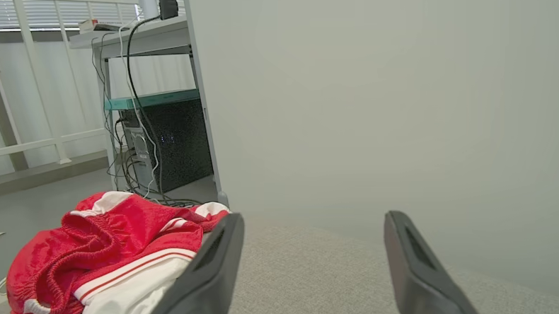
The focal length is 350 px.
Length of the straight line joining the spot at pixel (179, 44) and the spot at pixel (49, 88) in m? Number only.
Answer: 1.62
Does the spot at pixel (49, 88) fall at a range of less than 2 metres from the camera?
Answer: no
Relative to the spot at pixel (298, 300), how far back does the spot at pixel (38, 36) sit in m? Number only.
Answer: 2.00
